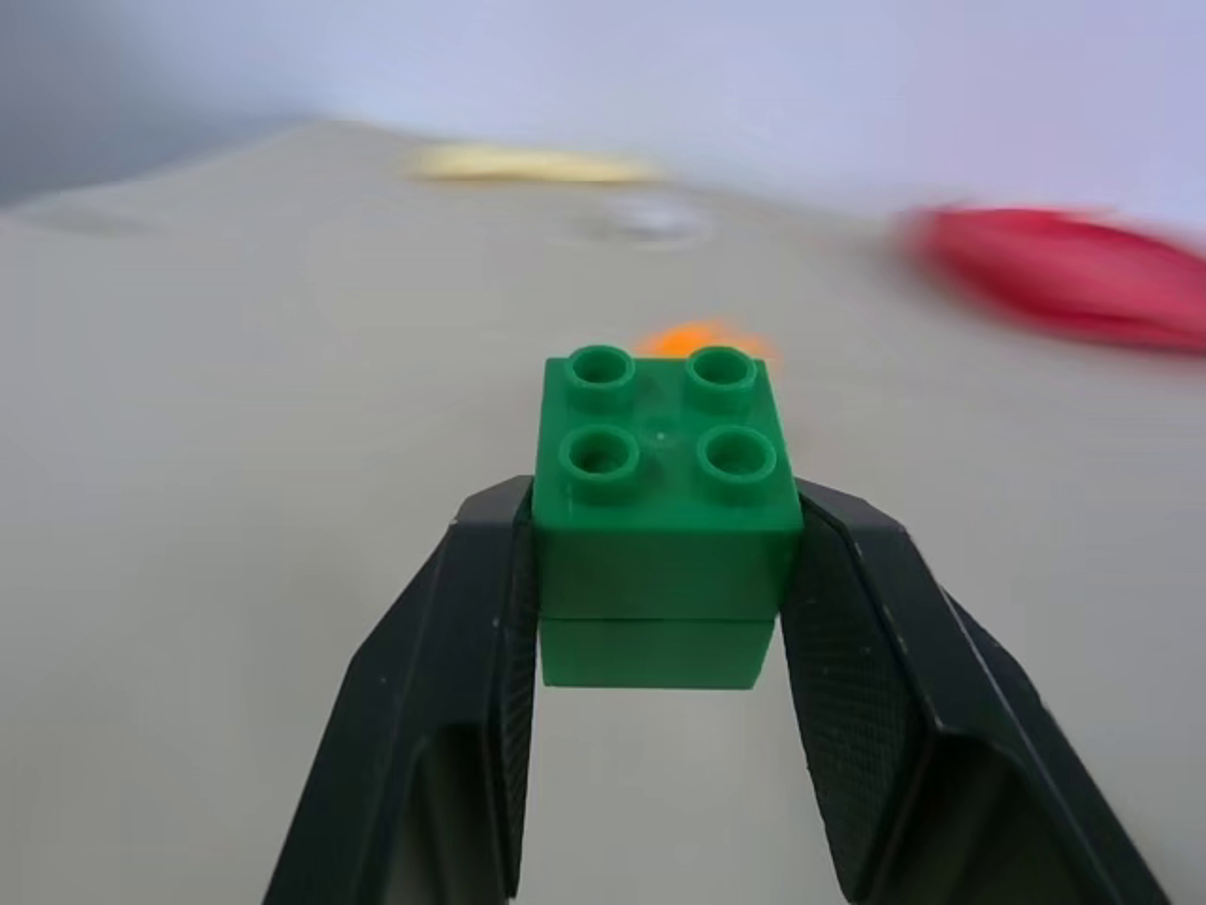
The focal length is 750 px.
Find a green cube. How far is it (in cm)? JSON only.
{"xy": [660, 519], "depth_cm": 8.4}
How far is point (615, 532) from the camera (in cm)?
8.3
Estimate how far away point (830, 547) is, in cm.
7.7
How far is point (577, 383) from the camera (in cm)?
9.4
